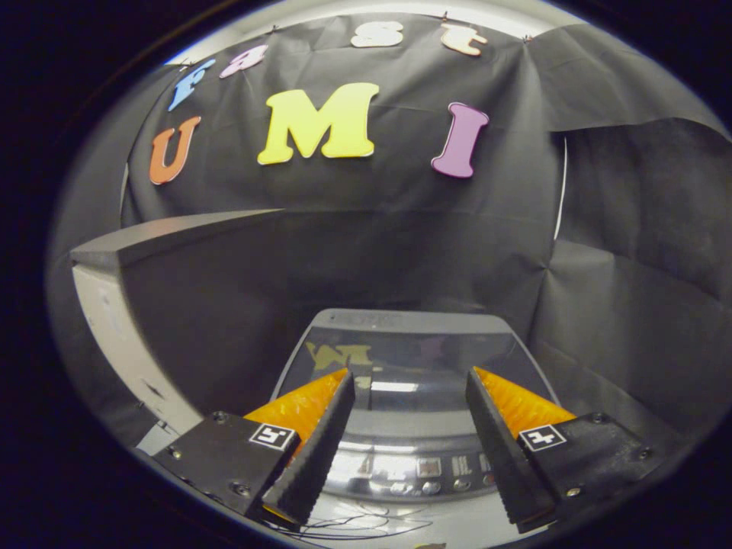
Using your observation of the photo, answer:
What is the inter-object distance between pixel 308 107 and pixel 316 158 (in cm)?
20.6

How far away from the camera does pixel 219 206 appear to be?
2.246 feet

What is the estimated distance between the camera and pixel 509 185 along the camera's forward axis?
593 millimetres

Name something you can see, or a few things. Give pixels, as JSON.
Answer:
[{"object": "control panel", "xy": [416, 469]}, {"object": "washing machine", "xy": [409, 427]}, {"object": "pale panel", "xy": [112, 336]}]

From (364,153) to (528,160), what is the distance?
497 mm

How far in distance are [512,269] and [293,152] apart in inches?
30.77

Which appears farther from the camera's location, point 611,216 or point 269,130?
point 269,130

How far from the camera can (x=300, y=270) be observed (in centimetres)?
74.8

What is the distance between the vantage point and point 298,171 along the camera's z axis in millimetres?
645

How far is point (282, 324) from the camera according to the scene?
31.68 inches

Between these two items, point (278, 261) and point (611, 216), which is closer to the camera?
point (611, 216)

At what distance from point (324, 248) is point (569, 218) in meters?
0.761

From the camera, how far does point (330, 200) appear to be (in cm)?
67.5

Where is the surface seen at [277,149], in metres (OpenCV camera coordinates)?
(-0.288, -0.423, 0.611)

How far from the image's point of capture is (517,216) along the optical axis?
0.614 meters

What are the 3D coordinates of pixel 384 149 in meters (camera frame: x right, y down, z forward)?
(0.035, -0.407, 0.612)

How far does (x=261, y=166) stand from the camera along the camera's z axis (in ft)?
2.088
